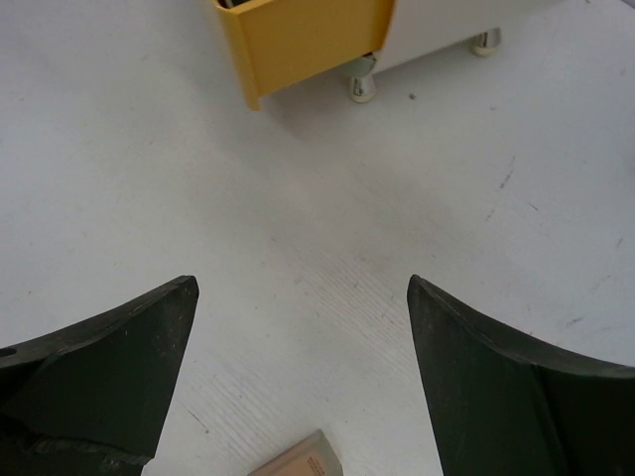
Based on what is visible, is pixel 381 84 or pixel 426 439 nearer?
pixel 426 439

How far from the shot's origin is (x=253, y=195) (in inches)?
13.11

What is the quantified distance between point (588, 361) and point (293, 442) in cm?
25.9

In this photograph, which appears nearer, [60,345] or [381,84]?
[60,345]

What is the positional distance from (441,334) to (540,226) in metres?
0.27

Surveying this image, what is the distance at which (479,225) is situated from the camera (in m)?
0.33

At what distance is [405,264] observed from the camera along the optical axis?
31.9cm

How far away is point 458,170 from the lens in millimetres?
338

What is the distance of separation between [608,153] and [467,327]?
0.35m

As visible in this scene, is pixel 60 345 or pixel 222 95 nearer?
pixel 60 345

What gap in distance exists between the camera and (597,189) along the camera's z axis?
333 millimetres

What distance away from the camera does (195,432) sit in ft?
0.95

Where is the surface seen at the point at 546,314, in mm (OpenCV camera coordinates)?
(183, 57, 309)

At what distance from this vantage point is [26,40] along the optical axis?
0.37m

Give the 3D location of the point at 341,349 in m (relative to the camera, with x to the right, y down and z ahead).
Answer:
(0.019, 0.083, 0.304)

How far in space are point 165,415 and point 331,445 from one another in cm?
19.9

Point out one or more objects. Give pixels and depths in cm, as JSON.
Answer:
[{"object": "yellow drawer", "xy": [307, 36], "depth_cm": 20.6}]

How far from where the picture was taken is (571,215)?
1.077 ft
